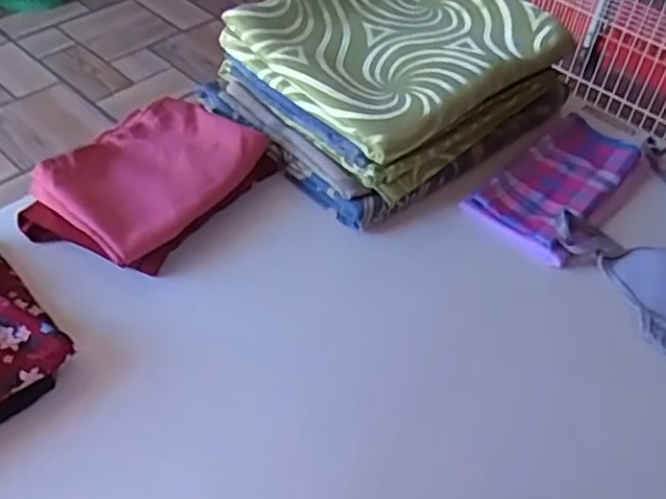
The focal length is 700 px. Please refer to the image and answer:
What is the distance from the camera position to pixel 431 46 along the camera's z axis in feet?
2.64

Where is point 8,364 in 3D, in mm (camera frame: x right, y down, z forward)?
(-261, 92, 570)

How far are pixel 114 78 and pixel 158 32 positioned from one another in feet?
1.01

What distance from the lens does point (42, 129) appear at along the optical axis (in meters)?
1.96

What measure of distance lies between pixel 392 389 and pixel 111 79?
171.7 centimetres

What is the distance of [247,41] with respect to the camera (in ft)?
2.56

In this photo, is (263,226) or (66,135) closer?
(263,226)

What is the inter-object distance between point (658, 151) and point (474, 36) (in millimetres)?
272

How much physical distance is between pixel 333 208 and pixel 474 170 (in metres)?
0.19

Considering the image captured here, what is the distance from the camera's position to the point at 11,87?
2102 millimetres

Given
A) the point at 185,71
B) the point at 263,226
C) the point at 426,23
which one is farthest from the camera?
the point at 185,71

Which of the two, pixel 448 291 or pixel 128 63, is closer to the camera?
pixel 448 291

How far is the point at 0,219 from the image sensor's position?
2.365 feet

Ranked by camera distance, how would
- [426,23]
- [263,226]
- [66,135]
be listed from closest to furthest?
1. [263,226]
2. [426,23]
3. [66,135]

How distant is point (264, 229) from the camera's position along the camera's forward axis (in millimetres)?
739

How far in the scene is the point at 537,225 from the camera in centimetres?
74.2

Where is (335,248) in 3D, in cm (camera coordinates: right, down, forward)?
(0.3, -0.2, 74.6)

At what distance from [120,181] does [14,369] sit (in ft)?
0.75

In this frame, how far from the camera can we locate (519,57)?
805 mm

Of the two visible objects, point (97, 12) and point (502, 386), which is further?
point (97, 12)

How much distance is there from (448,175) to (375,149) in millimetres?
145

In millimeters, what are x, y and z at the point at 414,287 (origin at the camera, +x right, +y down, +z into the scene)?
(87, 41, 747)

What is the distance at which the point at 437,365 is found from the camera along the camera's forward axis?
0.77m
